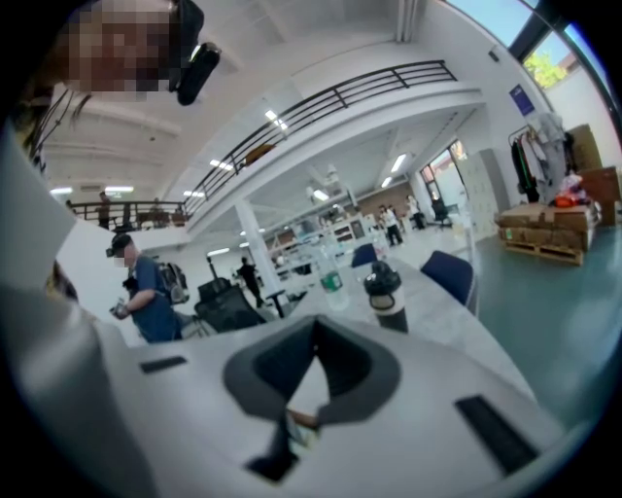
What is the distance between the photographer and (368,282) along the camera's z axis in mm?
312

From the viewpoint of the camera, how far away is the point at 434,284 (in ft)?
1.52

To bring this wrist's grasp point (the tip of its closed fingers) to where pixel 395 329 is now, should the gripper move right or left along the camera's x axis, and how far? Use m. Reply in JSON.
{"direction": "right", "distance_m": 0.202}

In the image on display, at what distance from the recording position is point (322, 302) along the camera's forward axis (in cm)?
76.5

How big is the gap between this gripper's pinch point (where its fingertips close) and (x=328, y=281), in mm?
479

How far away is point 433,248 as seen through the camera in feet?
10.10

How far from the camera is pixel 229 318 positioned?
1.13 metres

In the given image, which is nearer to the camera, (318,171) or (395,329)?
(395,329)

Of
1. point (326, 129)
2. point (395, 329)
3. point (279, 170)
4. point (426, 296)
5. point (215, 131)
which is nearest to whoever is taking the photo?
point (395, 329)

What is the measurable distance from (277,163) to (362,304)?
8.454ft

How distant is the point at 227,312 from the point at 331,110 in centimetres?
341.6

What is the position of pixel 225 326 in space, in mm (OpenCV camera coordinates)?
(-773, 713, 1065)

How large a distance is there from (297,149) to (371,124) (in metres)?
1.25

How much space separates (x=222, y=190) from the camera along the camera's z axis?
8.834ft

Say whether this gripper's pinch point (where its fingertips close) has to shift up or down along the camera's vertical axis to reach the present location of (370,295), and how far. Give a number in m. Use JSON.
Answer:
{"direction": "down", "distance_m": 0.058}

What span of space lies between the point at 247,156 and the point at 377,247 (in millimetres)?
3341

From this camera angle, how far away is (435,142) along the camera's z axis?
2950mm

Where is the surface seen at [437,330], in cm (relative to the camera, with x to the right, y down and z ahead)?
(32.5, 22.6, 28.6)

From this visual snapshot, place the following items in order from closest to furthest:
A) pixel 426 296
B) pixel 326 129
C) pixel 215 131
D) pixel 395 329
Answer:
pixel 395 329
pixel 426 296
pixel 326 129
pixel 215 131

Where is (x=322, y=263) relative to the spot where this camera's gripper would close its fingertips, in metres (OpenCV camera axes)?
(0.037, 0.021, 0.475)

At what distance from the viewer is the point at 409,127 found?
221.3 centimetres

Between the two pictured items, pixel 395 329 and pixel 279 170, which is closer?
pixel 395 329

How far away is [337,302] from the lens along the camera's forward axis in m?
0.59

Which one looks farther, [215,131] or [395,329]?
[215,131]

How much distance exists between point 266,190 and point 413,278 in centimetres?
291.4

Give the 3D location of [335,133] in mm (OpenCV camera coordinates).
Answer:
(329, -1738, 1969)

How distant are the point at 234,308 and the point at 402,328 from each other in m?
1.39
